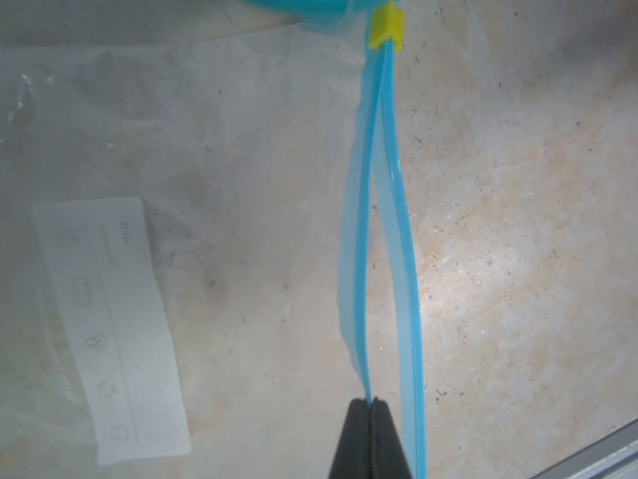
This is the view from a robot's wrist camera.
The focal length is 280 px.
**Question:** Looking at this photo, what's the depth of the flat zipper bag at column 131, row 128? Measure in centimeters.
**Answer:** 14.6 centimeters.

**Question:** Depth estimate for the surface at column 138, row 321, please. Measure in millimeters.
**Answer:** 163 millimeters.

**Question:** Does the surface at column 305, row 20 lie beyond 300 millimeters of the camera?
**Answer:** No.

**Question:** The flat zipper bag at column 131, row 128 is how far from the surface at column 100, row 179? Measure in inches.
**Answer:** 1.1 inches.

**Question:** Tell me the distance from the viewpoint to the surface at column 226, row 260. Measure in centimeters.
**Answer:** 15.5 centimeters.

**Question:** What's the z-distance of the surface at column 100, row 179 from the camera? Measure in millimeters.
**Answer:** 151 millimeters.

